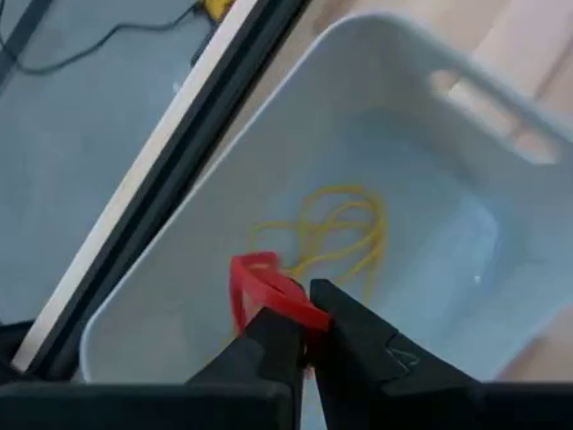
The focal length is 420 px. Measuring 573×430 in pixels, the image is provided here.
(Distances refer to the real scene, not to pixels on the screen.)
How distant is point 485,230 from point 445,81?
3.27 inches

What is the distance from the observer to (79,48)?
125.6cm

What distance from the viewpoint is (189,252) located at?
0.201m

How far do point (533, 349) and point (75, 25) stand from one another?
1460mm

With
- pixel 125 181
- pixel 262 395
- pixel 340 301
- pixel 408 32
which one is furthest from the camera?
pixel 125 181

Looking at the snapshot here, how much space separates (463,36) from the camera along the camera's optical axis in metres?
0.232

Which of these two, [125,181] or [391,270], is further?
[125,181]

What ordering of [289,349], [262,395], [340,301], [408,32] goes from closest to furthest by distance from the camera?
1. [262,395]
2. [289,349]
3. [340,301]
4. [408,32]

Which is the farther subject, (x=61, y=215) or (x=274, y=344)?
(x=61, y=215)

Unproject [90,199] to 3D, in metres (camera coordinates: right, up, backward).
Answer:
(-0.580, 0.046, -1.215)

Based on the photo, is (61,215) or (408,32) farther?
(61,215)

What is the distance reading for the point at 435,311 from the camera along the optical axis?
224 millimetres

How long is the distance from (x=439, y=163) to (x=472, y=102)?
0.037m

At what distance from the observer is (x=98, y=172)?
47.89 inches

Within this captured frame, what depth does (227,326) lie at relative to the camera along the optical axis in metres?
0.239

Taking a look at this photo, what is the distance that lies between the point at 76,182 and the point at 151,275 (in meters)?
1.197

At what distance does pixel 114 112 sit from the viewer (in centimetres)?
121.9

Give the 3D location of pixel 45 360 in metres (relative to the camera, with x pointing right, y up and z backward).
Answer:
(-0.150, -0.091, -0.252)

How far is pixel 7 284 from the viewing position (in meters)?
1.249

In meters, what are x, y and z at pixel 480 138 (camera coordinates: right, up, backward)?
(0.084, 0.033, -0.185)

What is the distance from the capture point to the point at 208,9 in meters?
1.147

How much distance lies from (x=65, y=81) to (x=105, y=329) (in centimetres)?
132.1
